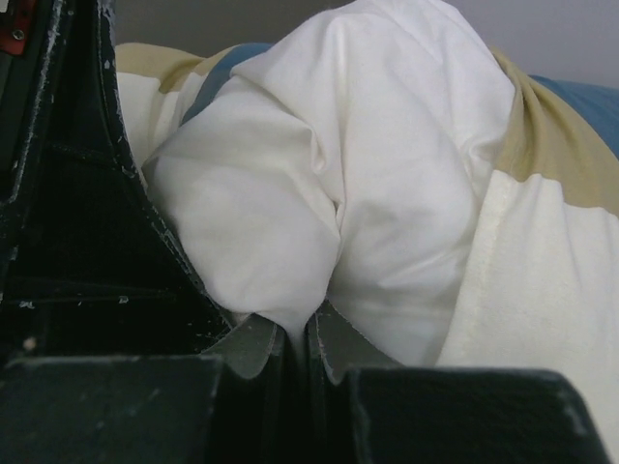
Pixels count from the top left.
I'd like the distance from the camera to the spot at pixel (169, 260).
A. 119 millimeters
B. 55 millimeters
A
In this picture, how far from the camera is the spot at pixel (575, 48)?
A. 423 millimeters
B. 886 millimeters
A
What depth would a depth sensor at the camera report for the spot at pixel (209, 275)?
A. 74 millimeters
B. 117 millimeters
C. 47 millimeters
D. 183 millimeters
B
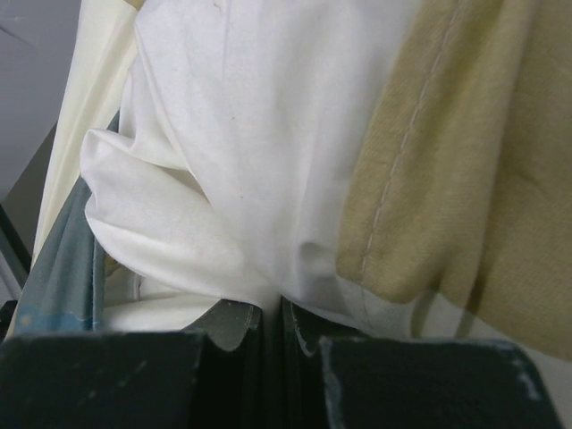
I'd like the distance from the camera to the spot at pixel (34, 198).
A. 280 millimeters
B. 488 millimeters
C. 161 millimeters
D. 92 millimeters
B
In this picture, how far from the camera is the spot at pixel (416, 197)?
A. 163 millimeters
B. 61 millimeters
C. 99 millimeters
C
What depth would a depth sensor at the camera report for the spot at pixel (16, 234)?
A. 481 millimeters
B. 254 millimeters
A
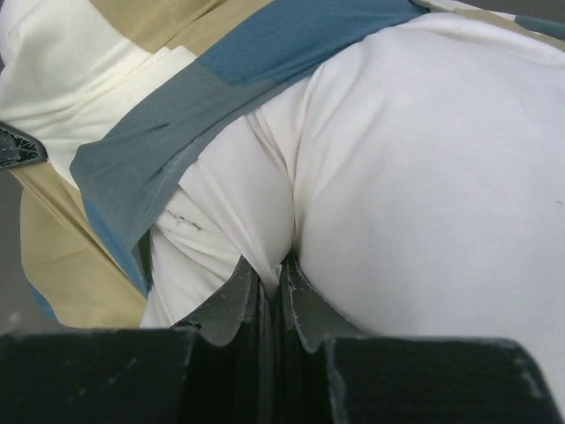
I'd like the distance from the camera to the spot at pixel (25, 153).
A. 422 millimeters
B. 136 millimeters
C. 198 millimeters
D. 289 millimeters
C
In this picture, how far from the camera is the spot at pixel (252, 99)?
A. 250 millimeters
B. 161 millimeters
C. 67 millimeters
D. 104 millimeters
B
What depth would a depth sensor at the camera report for the spot at pixel (205, 319)?
A. 81 millimeters
B. 27 millimeters
C. 46 millimeters
A
